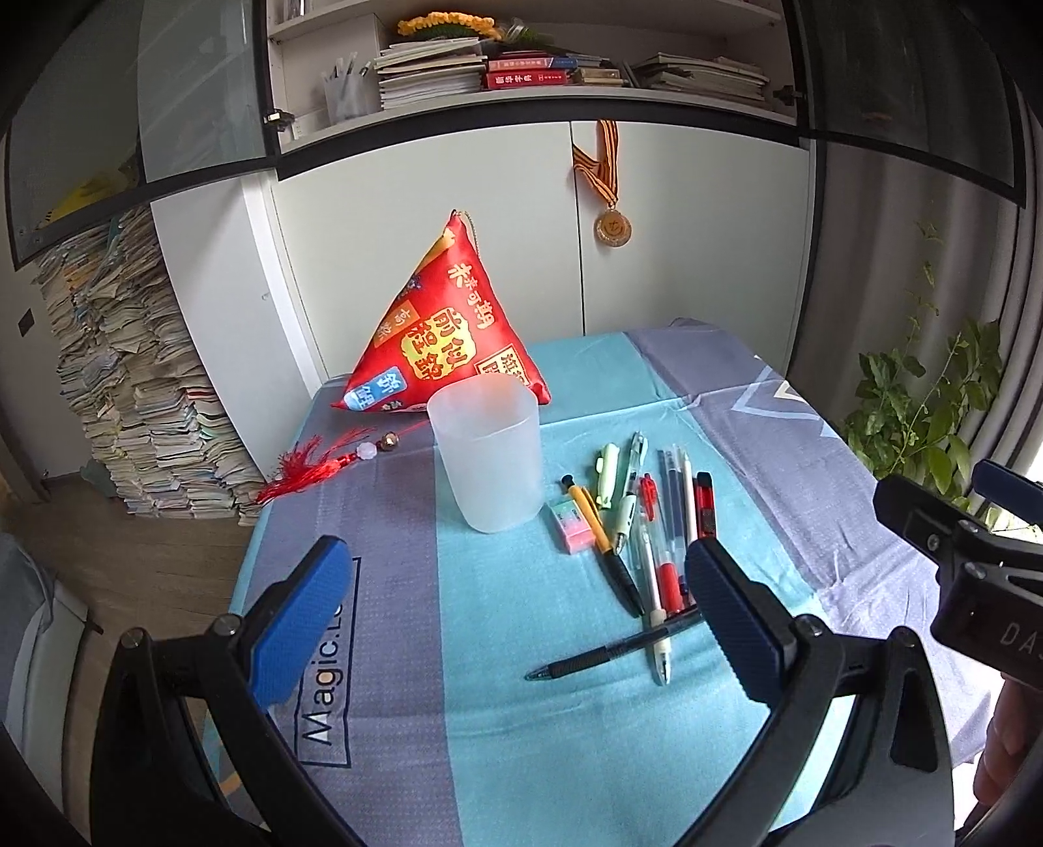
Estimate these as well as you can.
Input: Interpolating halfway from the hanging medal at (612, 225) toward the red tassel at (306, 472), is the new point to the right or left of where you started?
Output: left
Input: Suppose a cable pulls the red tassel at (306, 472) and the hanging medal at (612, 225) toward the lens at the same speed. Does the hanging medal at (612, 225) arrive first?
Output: no
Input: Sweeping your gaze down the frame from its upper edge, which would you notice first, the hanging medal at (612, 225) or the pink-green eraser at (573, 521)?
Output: the hanging medal
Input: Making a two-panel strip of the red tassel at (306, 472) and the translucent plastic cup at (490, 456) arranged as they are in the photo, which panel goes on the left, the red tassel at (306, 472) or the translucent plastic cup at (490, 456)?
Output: the red tassel
